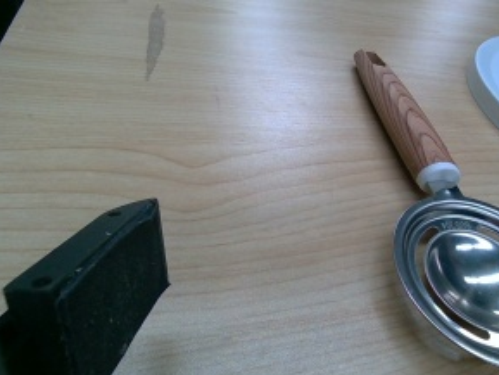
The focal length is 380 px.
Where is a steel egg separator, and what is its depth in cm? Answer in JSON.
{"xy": [461, 241], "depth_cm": 14.4}
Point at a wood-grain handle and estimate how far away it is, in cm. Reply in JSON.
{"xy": [413, 133], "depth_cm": 17.7}
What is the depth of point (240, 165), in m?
0.17
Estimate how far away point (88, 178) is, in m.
0.15
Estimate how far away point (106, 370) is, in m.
0.07
